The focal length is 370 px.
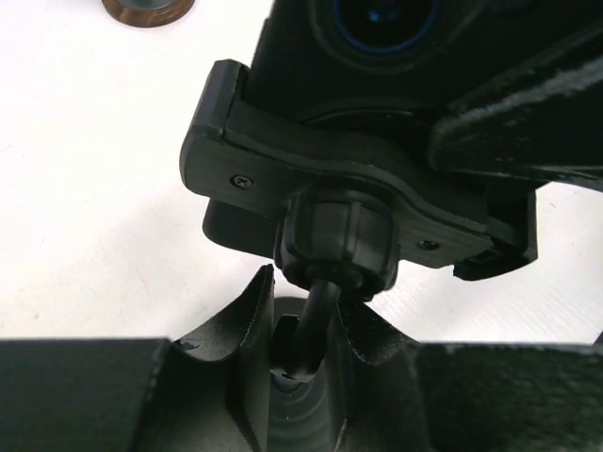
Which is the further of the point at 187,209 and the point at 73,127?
the point at 73,127

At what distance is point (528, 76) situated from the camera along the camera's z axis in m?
0.054

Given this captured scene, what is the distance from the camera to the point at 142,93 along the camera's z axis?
0.334 m

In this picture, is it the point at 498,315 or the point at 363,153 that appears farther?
the point at 498,315

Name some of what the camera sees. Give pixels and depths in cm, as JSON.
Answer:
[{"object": "stem", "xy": [316, 303], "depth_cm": 10.0}]

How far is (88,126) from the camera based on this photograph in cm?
32.1

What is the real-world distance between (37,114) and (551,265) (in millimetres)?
455

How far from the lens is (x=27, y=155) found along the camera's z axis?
0.310 meters

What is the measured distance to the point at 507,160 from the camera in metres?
0.064

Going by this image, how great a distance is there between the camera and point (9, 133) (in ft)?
1.038

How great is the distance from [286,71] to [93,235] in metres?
0.267

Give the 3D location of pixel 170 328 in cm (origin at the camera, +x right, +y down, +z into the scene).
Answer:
(-9.7, 7.0, 26.8)

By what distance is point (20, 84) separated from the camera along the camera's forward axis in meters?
0.333

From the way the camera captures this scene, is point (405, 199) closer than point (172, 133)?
Yes

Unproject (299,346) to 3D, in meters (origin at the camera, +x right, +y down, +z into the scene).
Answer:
(-0.001, 0.032, 0.104)

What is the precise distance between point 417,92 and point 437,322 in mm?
240

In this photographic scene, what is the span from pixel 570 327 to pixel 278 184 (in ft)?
0.947

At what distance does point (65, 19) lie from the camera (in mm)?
360
